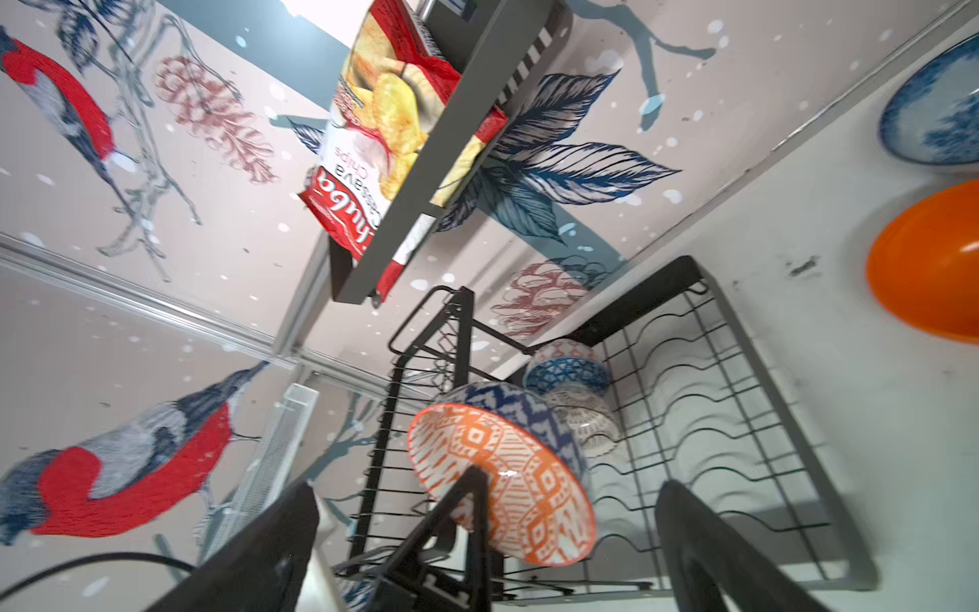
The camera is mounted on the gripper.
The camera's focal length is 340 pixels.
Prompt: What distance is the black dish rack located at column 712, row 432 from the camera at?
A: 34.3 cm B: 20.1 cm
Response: A: 34.3 cm

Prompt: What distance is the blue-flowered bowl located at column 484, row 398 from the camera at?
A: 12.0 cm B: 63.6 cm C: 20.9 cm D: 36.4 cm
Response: C: 20.9 cm

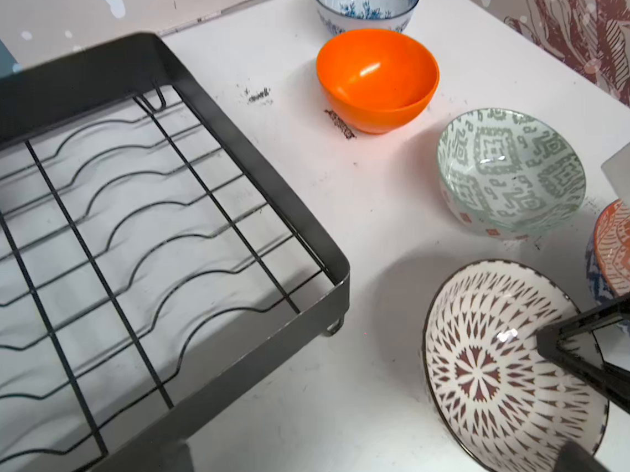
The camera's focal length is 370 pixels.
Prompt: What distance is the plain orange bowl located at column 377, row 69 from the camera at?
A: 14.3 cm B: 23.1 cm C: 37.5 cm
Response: C: 37.5 cm

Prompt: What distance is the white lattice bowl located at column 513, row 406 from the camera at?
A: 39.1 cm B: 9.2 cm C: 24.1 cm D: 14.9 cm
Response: C: 24.1 cm

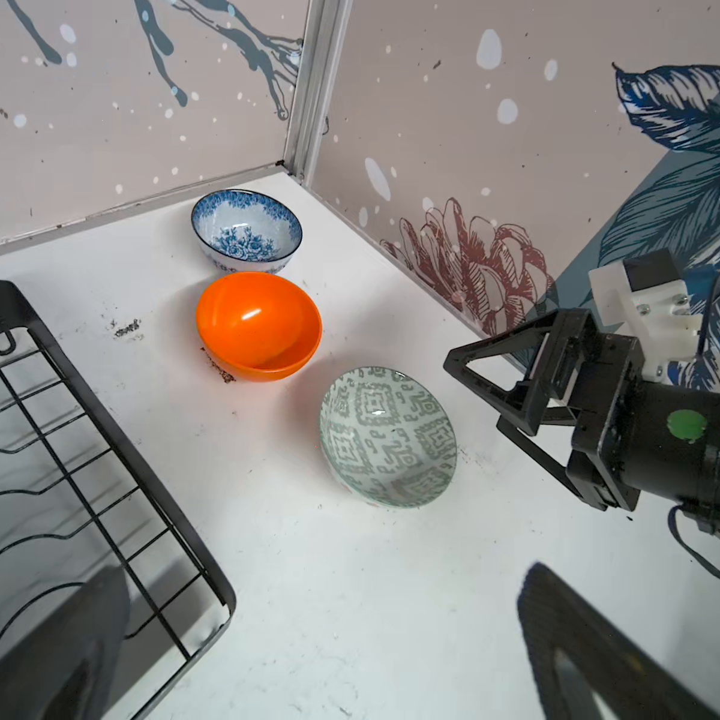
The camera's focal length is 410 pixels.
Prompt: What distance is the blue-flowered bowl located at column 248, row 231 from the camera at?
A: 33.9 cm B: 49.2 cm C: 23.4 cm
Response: B: 49.2 cm

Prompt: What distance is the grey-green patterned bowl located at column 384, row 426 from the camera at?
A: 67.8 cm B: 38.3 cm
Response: B: 38.3 cm

